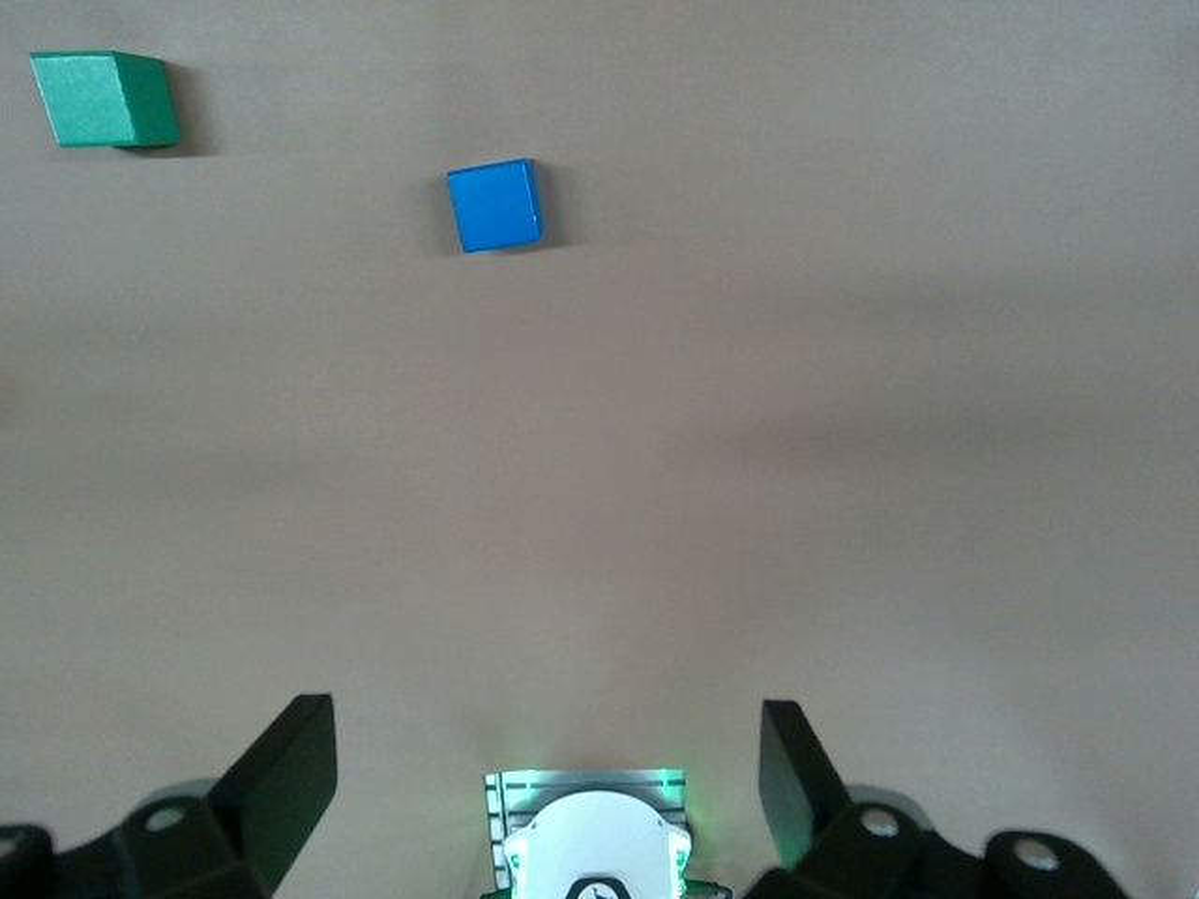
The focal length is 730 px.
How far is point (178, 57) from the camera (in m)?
0.457
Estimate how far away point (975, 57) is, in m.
0.464
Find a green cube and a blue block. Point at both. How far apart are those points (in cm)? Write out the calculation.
Green cube: at (105, 98), depth ≈ 42.1 cm
Blue block: at (497, 210), depth ≈ 45.7 cm
Difference across the image ≈ 23.1 cm
Depth difference = 45.7 − 42.1 = 3.6 cm
Total distance = √(difference across the image² + depth difference²) = √(23.1² + 3.6²) = 23.4 cm
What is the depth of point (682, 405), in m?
0.558
